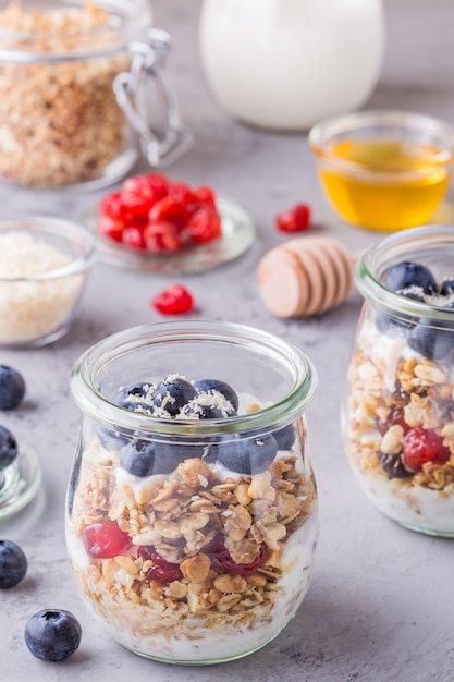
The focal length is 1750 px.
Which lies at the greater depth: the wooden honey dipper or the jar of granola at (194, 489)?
the wooden honey dipper
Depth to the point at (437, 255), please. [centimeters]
approximately 58.3 centimeters
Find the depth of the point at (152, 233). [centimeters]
approximately 75.8 centimeters
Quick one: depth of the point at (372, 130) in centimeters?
approximately 84.1 centimeters
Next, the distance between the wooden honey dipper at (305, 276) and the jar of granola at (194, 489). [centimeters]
approximately 24.7 centimeters
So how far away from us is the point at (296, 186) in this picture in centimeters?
approximately 85.8 centimeters
